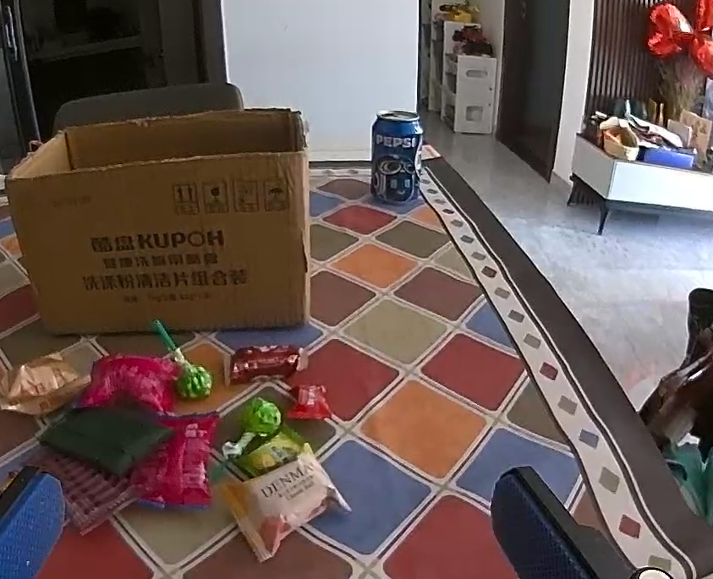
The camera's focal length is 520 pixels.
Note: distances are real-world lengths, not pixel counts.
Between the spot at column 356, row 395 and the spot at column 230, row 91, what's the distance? Approximately 69.6 centimetres
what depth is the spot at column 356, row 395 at Approximately 35.9 centimetres
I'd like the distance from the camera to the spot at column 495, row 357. Approximately 40.0 centimetres
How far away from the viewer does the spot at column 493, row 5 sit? Approximately 327.3 centimetres
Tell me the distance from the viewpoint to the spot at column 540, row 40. Approximately 302.5 centimetres
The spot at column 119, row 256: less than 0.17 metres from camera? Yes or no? No
